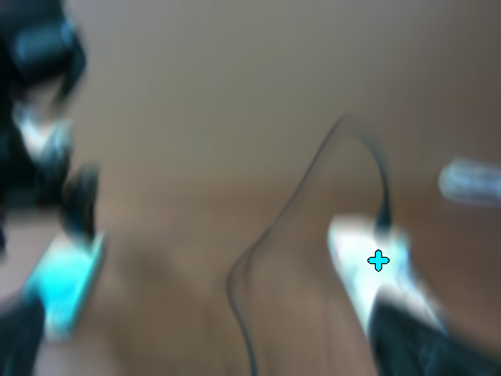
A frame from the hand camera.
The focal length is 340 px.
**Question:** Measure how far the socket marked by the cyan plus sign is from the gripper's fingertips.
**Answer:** 11.5 inches

